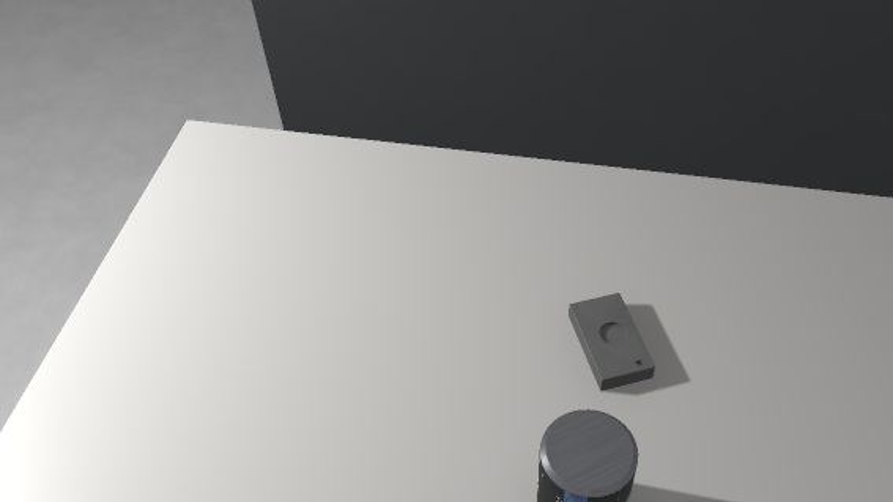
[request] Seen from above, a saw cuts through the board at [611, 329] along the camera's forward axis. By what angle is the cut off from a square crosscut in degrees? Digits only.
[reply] 76
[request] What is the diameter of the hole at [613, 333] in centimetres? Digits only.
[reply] 2.6
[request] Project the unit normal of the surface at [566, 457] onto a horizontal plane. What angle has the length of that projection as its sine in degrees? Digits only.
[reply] 0
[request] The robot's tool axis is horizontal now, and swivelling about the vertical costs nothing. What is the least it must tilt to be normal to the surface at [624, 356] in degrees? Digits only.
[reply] 90
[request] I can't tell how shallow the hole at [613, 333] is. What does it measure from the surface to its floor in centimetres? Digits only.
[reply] 0.4
